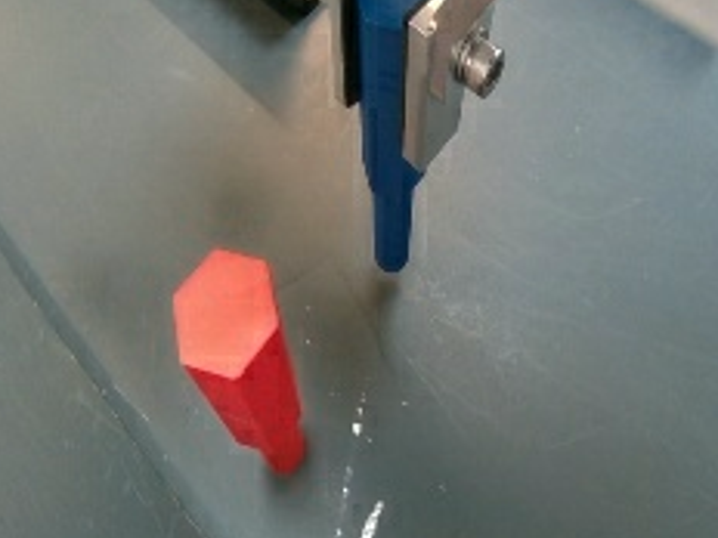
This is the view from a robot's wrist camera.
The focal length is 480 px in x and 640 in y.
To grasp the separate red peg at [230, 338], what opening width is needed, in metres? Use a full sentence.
In reality, the separate red peg at [230, 338] is 0.02 metres wide.
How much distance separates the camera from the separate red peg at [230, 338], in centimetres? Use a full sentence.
Measured from the camera, the separate red peg at [230, 338] is 10 centimetres away.
